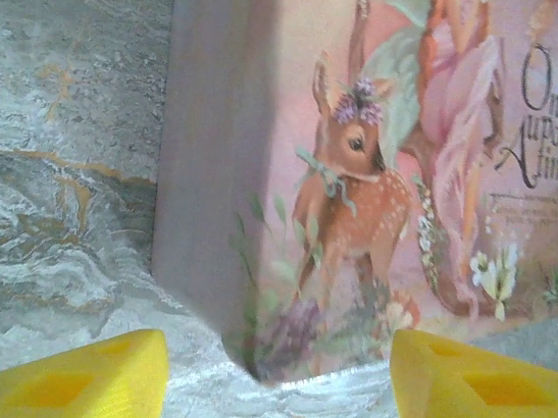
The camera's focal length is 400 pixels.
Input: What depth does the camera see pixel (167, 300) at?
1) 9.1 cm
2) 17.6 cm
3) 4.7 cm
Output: 2
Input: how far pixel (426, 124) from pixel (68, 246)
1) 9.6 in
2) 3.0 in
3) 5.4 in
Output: 3
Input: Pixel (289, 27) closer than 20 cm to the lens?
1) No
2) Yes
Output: 2
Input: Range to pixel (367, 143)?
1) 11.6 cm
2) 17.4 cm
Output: 1
